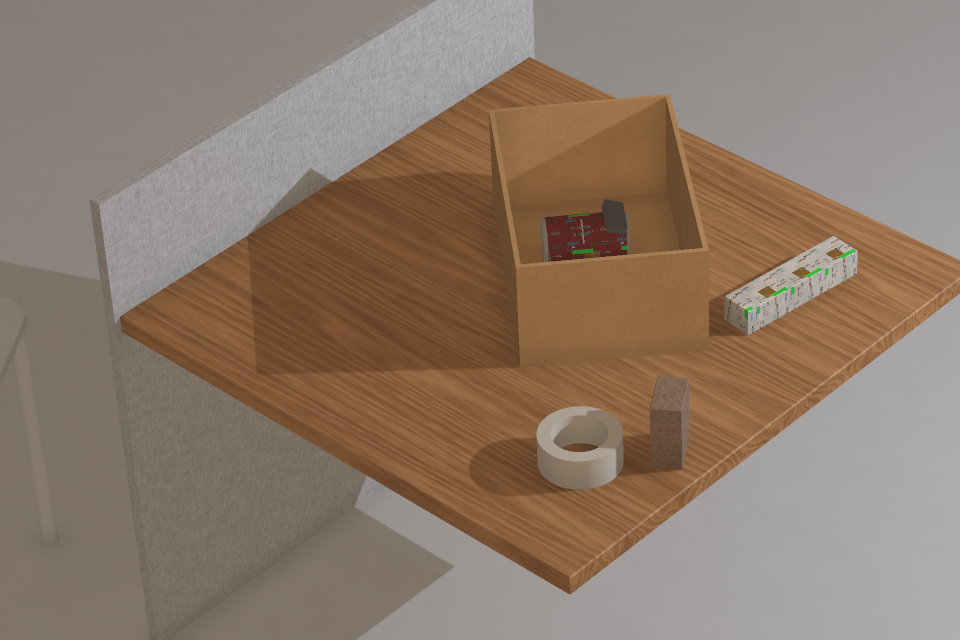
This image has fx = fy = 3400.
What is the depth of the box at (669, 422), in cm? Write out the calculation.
Physical size ≈ 12.0 cm
Endpoints: (669, 377), (669, 468)
Size in pixels = 468 - 377 = 91 px
Depth = focal length * physical size / size in pixels = 3400 * 12.0 / 91 = 448.4 cm
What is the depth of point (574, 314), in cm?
458.9
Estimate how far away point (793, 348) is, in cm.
464.4
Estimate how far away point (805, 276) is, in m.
4.703
